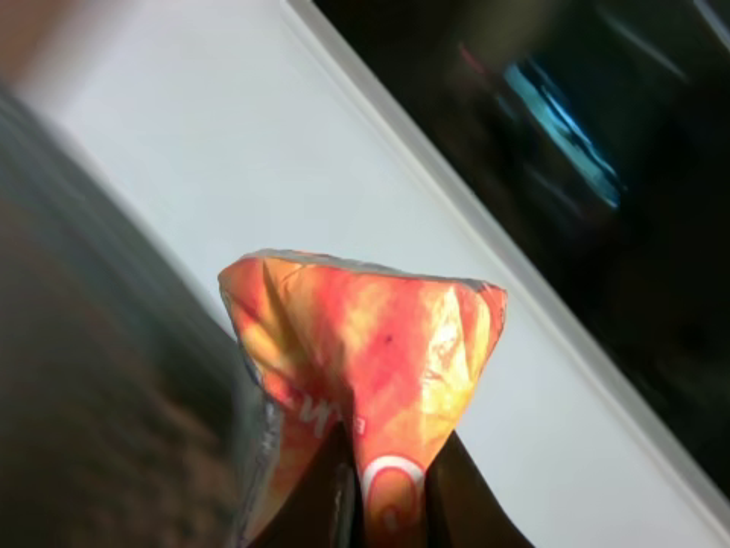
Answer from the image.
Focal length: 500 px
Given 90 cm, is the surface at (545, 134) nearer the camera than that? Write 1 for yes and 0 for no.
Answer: 0
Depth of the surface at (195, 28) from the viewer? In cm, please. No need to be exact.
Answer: The surface at (195, 28) sits about 42 cm away.
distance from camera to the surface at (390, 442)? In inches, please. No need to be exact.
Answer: It's about 3 in away.
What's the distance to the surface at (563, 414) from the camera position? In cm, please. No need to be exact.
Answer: I'd say 52 cm.
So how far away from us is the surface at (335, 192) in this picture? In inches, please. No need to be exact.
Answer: 18 in.
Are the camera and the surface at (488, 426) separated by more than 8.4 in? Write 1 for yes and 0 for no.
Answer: 1
